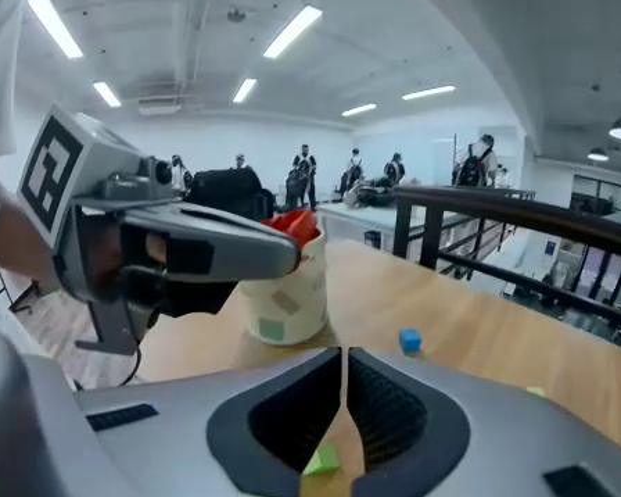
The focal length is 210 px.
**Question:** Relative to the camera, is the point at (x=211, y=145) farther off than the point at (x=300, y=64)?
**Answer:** Yes.

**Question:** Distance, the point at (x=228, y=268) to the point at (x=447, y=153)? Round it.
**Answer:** 5.7 m.

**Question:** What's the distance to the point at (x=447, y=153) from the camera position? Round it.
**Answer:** 4.2 m.

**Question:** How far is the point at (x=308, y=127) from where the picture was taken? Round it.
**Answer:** 5.6 m.

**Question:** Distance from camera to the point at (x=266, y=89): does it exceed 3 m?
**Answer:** Yes.

